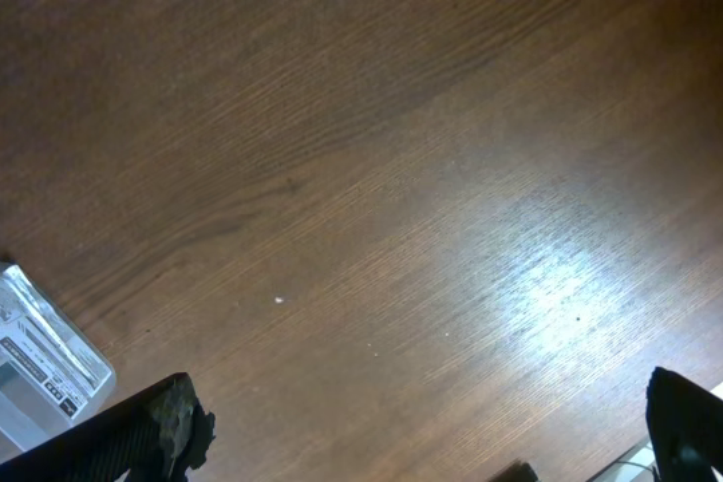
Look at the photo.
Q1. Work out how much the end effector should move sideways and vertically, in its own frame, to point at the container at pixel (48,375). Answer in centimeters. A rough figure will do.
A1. 20 cm left, 10 cm down

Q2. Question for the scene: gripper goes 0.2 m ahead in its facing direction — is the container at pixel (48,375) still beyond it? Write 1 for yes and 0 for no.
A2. 0

